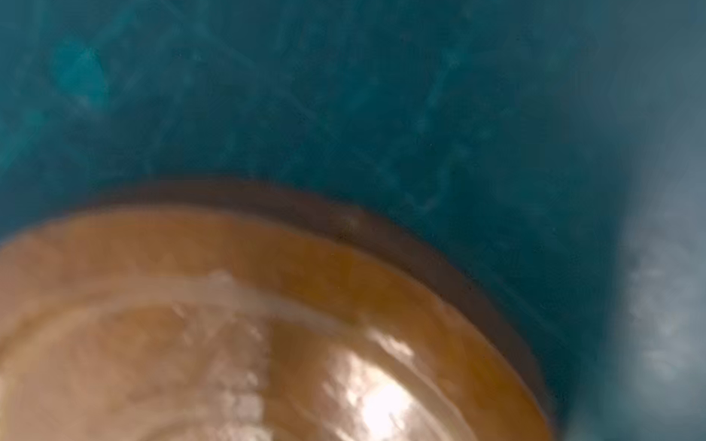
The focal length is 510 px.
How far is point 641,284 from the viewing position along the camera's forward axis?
6.8 cm

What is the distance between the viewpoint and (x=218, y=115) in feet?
0.24

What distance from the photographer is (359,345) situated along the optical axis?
7.0 centimetres

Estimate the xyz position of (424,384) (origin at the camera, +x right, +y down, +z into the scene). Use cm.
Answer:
(1.1, 2.2, 7.0)

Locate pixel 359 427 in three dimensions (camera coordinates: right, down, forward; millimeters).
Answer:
(1, 29, 76)

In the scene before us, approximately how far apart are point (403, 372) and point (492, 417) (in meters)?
0.01

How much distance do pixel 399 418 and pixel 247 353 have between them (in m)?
0.02

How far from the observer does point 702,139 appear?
0.196ft

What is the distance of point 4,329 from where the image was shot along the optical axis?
0.08 metres

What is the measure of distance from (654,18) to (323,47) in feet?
0.13

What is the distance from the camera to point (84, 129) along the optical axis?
3.01 inches

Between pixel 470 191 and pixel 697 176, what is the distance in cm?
3.0

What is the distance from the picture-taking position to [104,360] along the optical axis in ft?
0.26

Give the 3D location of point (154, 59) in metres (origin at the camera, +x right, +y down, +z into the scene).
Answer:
(-0.025, -0.019, 0.071)

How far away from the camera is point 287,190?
2.88 inches

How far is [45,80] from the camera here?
75 mm

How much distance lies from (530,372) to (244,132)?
5.3 centimetres

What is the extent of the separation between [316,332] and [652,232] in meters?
0.05
